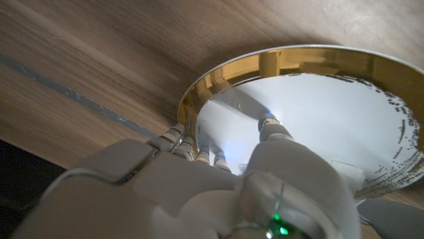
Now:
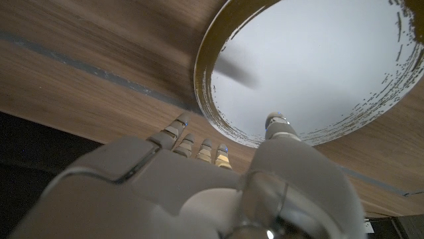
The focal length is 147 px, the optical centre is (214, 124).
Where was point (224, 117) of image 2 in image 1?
hidden
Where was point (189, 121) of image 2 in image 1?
hidden
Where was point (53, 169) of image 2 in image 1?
out of view
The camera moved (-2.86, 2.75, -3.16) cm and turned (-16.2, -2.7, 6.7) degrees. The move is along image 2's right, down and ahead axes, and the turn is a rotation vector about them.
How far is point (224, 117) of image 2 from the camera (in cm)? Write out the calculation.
Match in image 1: hidden, so can't triangulate
Estimated depth ≈ 25.6 cm
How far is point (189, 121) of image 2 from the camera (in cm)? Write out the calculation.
Match in image 1: hidden, so can't triangulate
Estimated depth ≈ 28.5 cm
